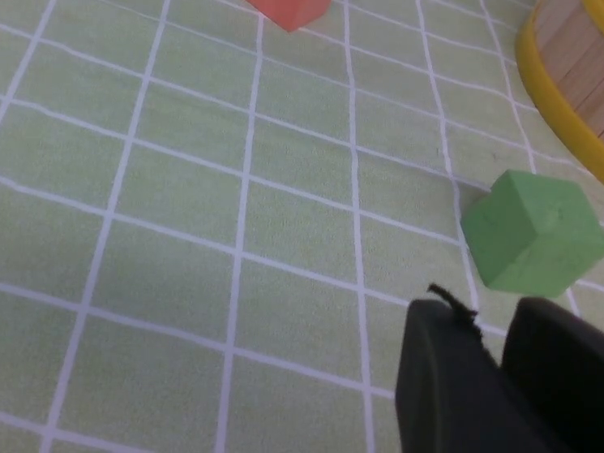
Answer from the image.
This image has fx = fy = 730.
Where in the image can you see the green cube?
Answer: (533, 243)
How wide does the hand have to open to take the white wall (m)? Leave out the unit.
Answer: not in the image
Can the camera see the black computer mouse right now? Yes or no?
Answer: no
